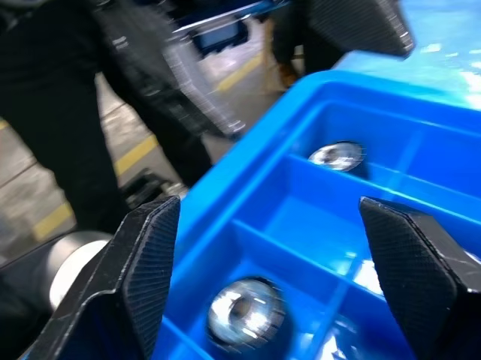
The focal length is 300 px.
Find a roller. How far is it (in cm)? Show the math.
Pixel: (244, 310)
Edge pixels: (217, 343), (273, 287)
Size in the image = sqrt((273 - 217)^2 + (343 - 287)^2) = 79 px
True size: about 3.3 cm
Depth = focal length * true size / size in the image = 300 * 3.3 / 79 = 12.5 cm
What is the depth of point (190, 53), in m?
0.107
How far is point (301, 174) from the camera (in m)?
0.164
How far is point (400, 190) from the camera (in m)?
0.167
